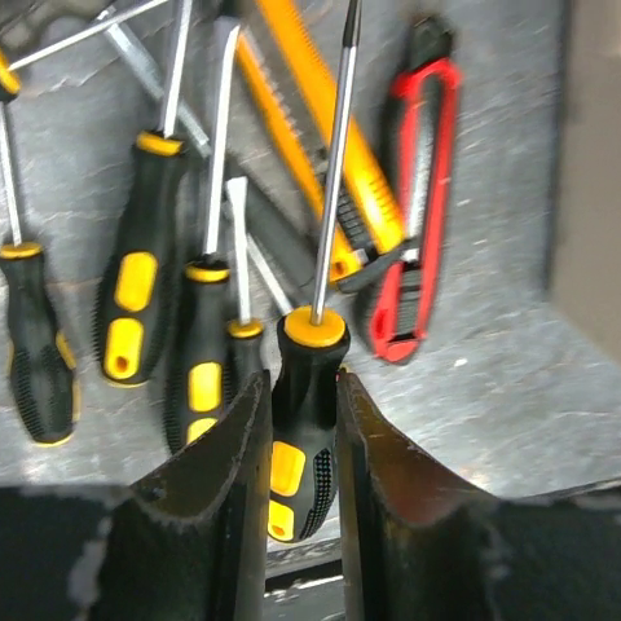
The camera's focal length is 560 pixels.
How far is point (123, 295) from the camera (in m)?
0.211
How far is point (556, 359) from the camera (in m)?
0.355
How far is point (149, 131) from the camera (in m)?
0.200
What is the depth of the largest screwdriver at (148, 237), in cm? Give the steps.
Actual size ≈ 12.2 cm
Edge pixels: (119, 385), (182, 73)
Size in pixels = √((182 - 119)² + (385 - 73)²) = 318 px
Depth = focal length · actual size / size in pixels = 560 · 12.2 / 318 = 21.5 cm
